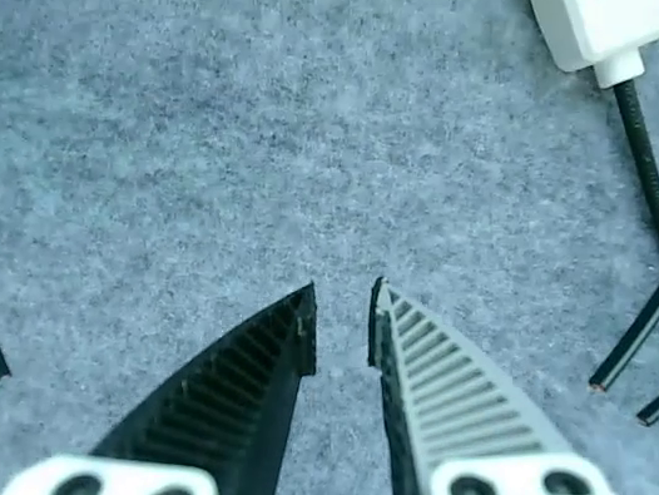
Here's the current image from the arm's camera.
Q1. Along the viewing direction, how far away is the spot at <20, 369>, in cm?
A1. 16.6 centimeters

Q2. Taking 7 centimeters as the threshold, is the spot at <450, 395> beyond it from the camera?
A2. yes

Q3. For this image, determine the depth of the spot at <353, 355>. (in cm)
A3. 16.6 centimeters

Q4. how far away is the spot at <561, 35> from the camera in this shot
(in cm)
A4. 14.9 centimeters

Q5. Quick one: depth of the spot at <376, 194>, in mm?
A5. 162 millimeters

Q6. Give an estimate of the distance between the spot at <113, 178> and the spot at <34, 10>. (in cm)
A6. 5.1 centimeters

